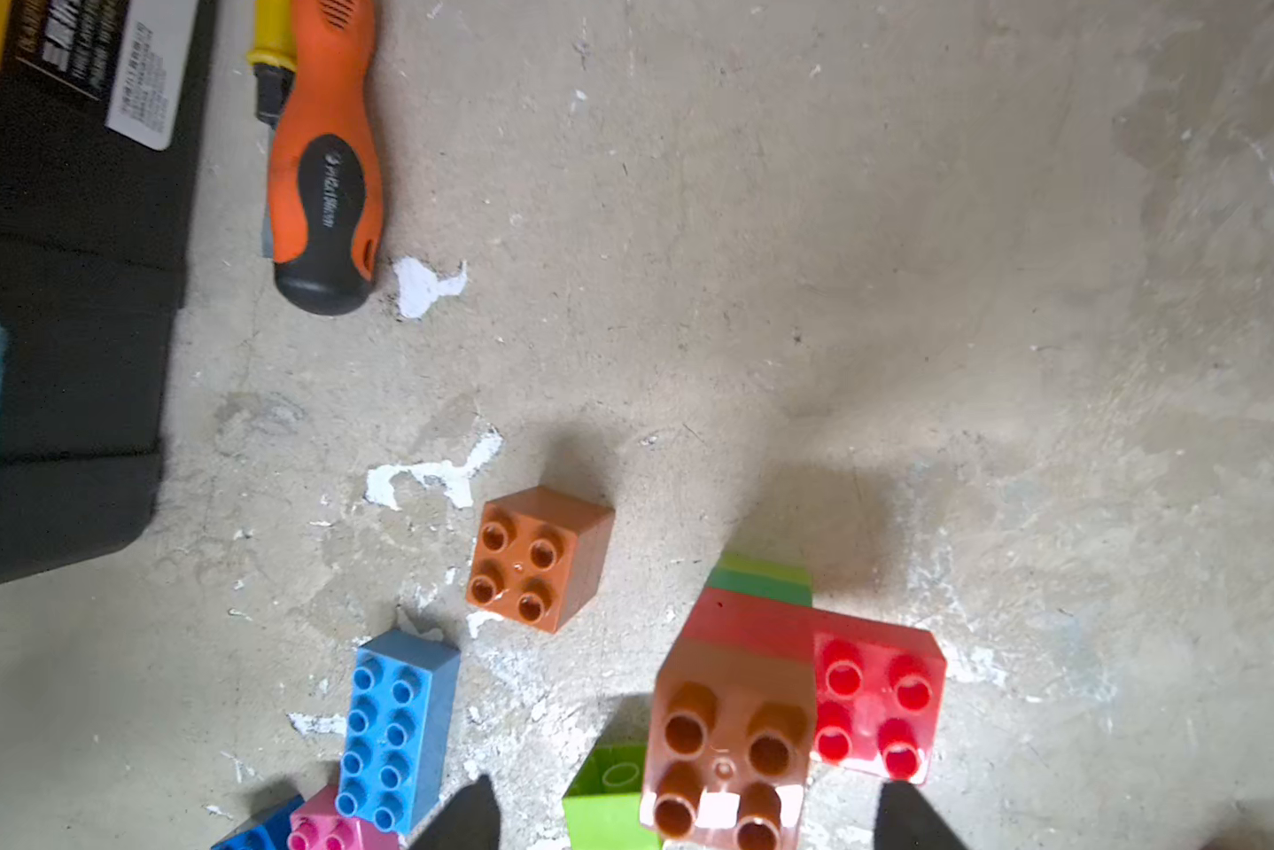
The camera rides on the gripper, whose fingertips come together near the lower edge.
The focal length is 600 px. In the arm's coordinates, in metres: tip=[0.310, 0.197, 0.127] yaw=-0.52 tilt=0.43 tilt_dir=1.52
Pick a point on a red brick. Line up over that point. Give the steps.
Red brick: at (878, 702)
Where the gripper would land: (707, 745)
Offset right in the picture: about 0.036 m
Offset up in the picture: about -0.005 m (measured parallel to the ground, though from here the point appears above the landing spot)
Picture right, in the arm's axes = (cos(yaw), sin(yaw)) = (cos(-0.52), sin(-0.52)) = (0.868, -0.497)
Picture up, in the arm's axes = (-sin(yaw), cos(yaw)) = (0.497, 0.868)
Move = offset right * picture right + offset up * picture up = 0.036 * (0.868, -0.497) + (-0.005) * (0.497, 0.868) = (0.029, -0.022) m
Goal = tip + move = (0.310, 0.197) + (0.029, -0.022) = (0.339, 0.175) m
Length of the move = sqrt(0.029^2 + (-0.022)^2) = 0.036 m
Lined up already (within 0.02 m)? 0.036 >= 0.02, so no
